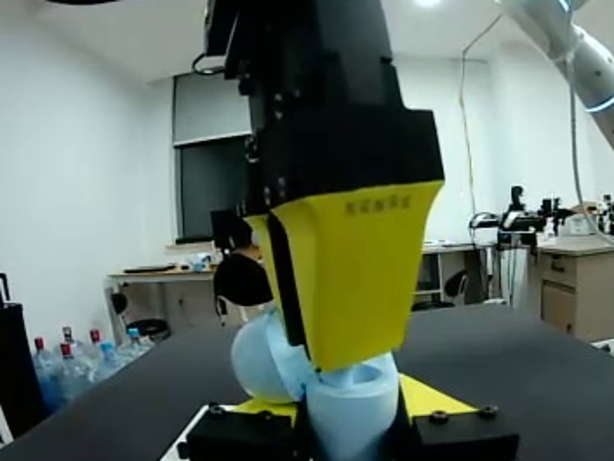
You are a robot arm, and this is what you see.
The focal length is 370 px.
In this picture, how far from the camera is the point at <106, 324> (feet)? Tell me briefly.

The camera is 7.9ft from the point at <106, 324>.

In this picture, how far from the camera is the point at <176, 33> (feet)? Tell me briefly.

The camera is 7.8ft from the point at <176, 33>.

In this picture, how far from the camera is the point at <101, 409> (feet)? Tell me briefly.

The camera is 1.1ft from the point at <101, 409>.

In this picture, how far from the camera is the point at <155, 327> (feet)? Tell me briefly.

The camera is 7.4ft from the point at <155, 327>.

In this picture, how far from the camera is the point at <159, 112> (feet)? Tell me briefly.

The camera is 10.7ft from the point at <159, 112>.

